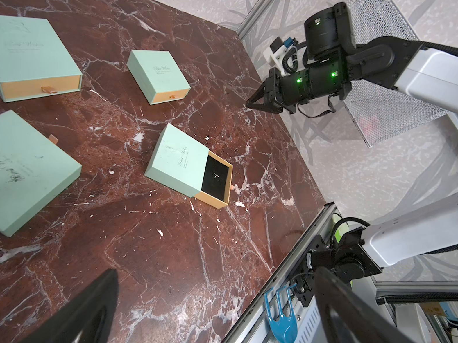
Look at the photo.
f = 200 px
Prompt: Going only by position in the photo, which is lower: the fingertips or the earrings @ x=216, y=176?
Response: the fingertips

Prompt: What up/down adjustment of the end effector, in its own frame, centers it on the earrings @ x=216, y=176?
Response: down by 4 inches

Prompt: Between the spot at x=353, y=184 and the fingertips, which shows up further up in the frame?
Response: the spot at x=353, y=184

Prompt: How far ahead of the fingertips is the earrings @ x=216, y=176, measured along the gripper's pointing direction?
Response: 11 inches

